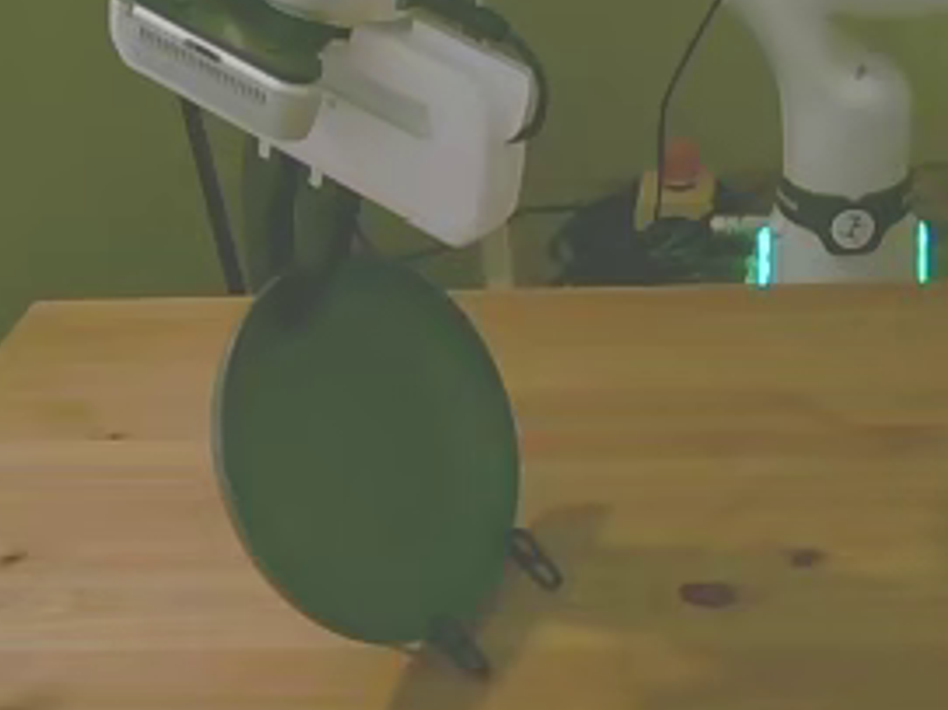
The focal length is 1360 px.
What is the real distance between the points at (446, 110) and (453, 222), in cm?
4.7
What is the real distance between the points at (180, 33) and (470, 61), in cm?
14.4
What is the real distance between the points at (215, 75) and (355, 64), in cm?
7.6
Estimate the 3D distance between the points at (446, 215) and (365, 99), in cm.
5.7
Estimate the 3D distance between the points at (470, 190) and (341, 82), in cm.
7.2
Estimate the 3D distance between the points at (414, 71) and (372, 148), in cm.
4.4
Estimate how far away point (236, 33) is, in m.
0.568
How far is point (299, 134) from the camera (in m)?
0.576
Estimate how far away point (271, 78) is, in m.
0.570
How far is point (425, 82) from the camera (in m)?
0.532
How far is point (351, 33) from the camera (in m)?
0.538
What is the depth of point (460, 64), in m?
0.525
